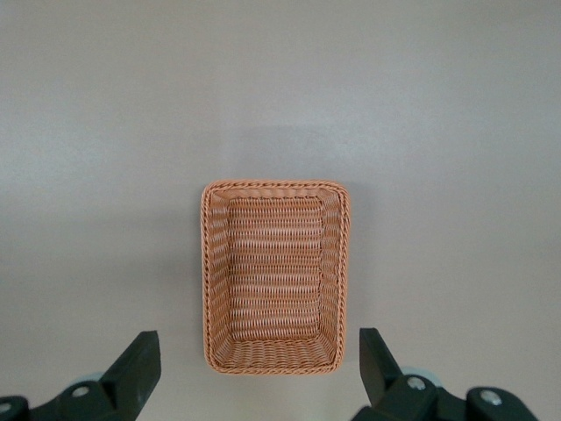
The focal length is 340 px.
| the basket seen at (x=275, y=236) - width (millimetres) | 240 |
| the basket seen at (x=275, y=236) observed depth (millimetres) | 615 |
